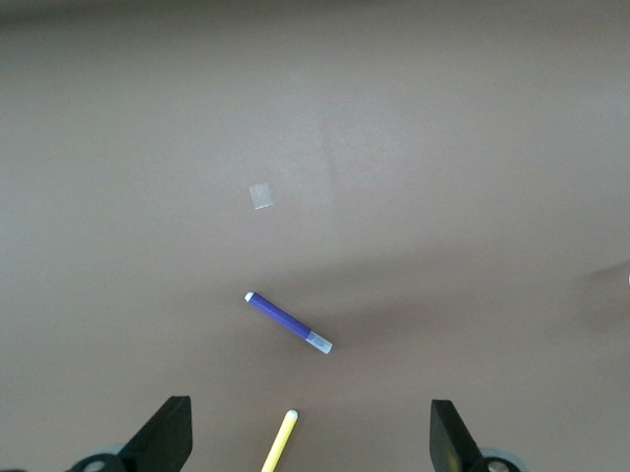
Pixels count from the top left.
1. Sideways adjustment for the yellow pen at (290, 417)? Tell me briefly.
Probably 5 centimetres to the left.
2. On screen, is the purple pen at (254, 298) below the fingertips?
No.
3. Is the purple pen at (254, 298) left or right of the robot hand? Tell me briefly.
Left, I think.
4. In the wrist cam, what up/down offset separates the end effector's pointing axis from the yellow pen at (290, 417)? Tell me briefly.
Roughly 19 centimetres down.
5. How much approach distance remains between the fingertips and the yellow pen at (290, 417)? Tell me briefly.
Close to 37 centimetres.
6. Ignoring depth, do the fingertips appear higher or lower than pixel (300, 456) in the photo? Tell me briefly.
In the photo, the fingertips appear higher than pixel (300, 456).
